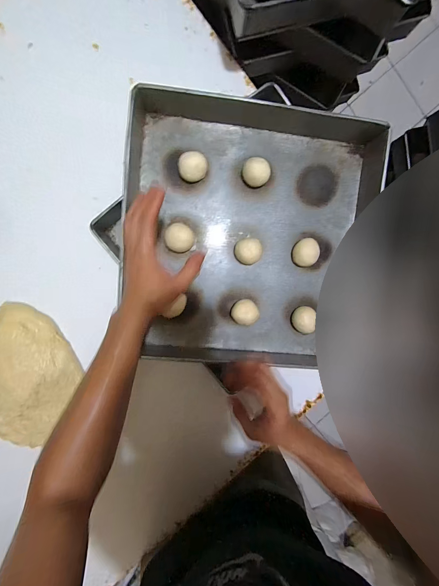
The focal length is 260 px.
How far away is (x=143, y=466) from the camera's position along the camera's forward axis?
0.641 m

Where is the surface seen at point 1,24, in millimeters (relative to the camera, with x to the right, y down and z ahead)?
(-380, -468, 463)

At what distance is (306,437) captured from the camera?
1.225 feet

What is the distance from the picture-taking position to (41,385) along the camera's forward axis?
487mm

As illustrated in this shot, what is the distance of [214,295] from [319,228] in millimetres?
232

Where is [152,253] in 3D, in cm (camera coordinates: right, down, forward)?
(-8.4, -5.0, 33.1)

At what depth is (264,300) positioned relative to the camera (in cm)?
49.4

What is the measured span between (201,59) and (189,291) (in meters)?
0.438

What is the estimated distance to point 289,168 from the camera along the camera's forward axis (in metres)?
0.470

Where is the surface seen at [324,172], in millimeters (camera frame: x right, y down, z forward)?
(190, -218, 477)

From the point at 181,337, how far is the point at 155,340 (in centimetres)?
4.6

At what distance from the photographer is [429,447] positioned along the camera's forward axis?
769mm

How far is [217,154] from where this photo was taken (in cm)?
46.3

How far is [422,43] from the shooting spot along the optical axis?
3.928 feet

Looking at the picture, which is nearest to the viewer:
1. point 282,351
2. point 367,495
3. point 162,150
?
point 367,495

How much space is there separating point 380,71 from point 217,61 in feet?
4.149

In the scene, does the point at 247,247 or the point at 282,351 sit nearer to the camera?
the point at 247,247

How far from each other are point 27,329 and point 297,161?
57.5cm

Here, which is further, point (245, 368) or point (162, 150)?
point (162, 150)

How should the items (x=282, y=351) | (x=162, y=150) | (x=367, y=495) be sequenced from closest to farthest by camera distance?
(x=367, y=495), (x=162, y=150), (x=282, y=351)

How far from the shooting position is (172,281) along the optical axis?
1.130ft

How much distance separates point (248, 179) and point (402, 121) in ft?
4.752

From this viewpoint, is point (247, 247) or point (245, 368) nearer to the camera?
point (245, 368)
